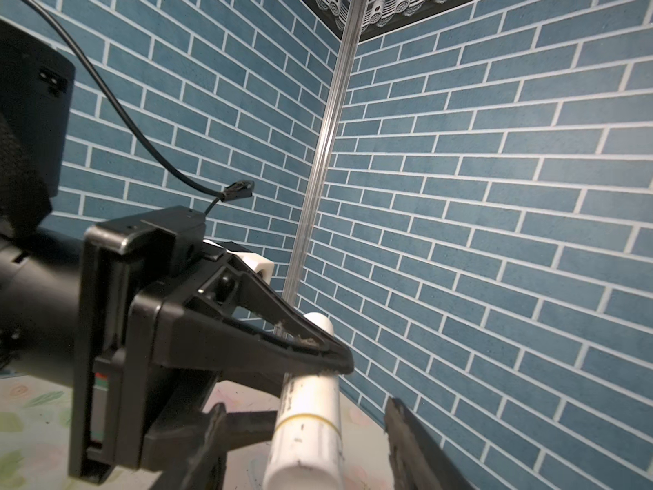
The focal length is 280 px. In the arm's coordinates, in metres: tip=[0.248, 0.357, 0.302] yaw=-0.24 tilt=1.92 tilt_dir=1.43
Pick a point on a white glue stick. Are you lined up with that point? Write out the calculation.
White glue stick: pixel (306, 453)
Going straight down, the gripper lands at: (299, 417)
Offset right in the image ≈ 0.003 m
Offset up in the image ≈ -0.011 m
Image right, in the arm's axes = (cos(yaw), sin(yaw)) = (cos(-0.24), sin(-0.24)) = (0.971, -0.238)
Image up, in the arm's axes = (-sin(yaw), cos(yaw)) = (0.238, 0.971)
Move = offset right * image right + offset up * image up = 0.003 * (0.971, -0.238) + (-0.011) * (0.238, 0.971) = (0.000, -0.011) m
Target = tip + move = (0.248, 0.357) + (0.000, -0.011) = (0.248, 0.346) m
Length of the move = sqrt(0.000^2 + (-0.011)^2) = 0.011 m
Lined up (within 0.02 m)? 0.011 < 0.02, so yes
